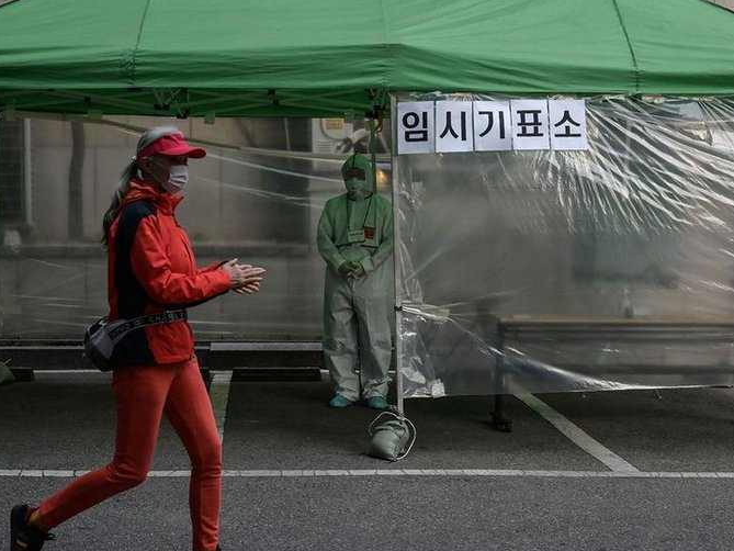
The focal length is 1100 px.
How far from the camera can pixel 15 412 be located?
8.31 meters

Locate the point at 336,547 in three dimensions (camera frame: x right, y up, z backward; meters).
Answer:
(-0.14, -1.23, -4.98)

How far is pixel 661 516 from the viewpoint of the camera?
18.2ft

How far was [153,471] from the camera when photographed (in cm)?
641

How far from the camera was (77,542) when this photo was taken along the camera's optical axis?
497 cm

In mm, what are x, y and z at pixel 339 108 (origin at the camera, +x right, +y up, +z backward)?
(-228, 1394, -9190)

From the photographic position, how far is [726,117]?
724 cm

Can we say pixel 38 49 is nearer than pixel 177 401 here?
No

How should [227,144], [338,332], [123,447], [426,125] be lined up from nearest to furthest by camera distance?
[123,447] → [426,125] → [338,332] → [227,144]

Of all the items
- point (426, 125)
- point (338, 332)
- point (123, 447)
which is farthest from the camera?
point (338, 332)

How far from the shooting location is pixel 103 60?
688 cm

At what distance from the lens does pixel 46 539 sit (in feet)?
14.4

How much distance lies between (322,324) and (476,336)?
3.35m

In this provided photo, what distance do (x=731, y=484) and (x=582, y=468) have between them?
87cm

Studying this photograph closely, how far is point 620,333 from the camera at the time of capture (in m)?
7.21

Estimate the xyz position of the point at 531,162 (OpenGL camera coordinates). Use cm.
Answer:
(107, 73, -715)

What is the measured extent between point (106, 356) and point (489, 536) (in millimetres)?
2068

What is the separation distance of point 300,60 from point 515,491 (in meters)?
2.94

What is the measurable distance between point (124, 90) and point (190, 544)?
141 inches

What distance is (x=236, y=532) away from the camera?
518 cm

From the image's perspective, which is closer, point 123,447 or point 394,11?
point 123,447

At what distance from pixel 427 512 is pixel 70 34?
3.88 meters

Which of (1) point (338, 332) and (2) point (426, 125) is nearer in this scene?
(2) point (426, 125)
